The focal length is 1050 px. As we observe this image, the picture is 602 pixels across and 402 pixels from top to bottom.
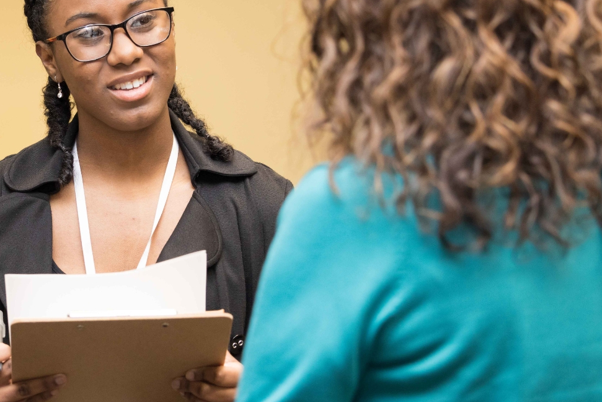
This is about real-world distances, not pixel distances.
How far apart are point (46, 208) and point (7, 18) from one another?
4379 mm

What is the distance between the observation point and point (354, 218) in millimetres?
864

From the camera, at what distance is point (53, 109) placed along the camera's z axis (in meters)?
1.65

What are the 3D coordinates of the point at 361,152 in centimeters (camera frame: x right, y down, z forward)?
(5, -4, 87)

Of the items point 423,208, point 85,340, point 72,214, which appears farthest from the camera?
point 72,214

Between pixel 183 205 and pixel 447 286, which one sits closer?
pixel 447 286

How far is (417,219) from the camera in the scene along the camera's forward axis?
33.8 inches

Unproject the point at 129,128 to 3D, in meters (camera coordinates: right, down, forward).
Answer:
(-0.25, -0.11, 1.53)

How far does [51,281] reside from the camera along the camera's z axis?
1299mm

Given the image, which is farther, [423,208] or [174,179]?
[174,179]

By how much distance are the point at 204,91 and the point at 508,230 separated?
4.00m

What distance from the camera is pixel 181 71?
4845mm

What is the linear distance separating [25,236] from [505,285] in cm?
83

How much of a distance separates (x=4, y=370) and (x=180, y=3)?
3746 mm

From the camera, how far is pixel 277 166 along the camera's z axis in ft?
14.6

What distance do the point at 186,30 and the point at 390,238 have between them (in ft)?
13.5

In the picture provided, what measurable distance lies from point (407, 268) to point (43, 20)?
95 cm

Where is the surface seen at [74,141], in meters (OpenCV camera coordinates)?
(-0.36, -0.09, 1.64)

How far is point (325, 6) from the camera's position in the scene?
0.92m

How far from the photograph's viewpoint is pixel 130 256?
154 cm

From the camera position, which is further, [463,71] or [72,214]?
[72,214]

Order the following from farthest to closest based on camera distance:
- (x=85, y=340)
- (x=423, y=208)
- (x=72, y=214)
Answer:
(x=72, y=214) → (x=85, y=340) → (x=423, y=208)

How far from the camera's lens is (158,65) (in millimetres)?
1542
